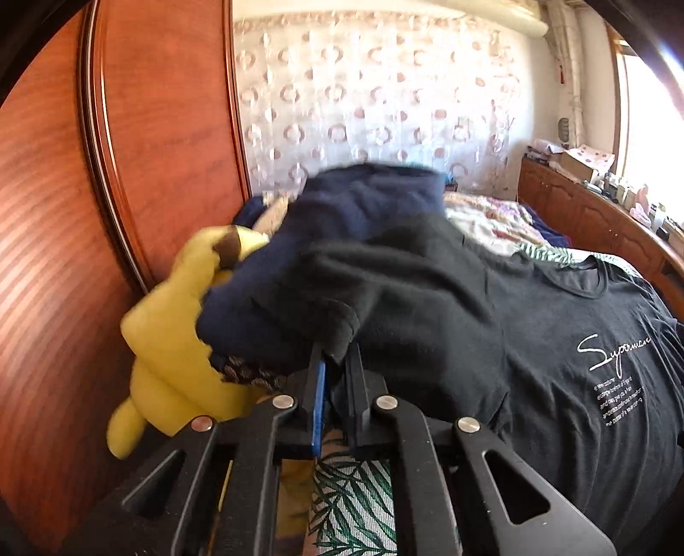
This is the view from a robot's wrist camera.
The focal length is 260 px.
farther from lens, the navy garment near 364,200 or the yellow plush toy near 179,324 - the yellow plush toy
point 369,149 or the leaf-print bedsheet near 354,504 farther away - point 369,149
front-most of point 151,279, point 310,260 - point 310,260
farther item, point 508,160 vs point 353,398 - point 508,160
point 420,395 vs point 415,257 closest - point 420,395
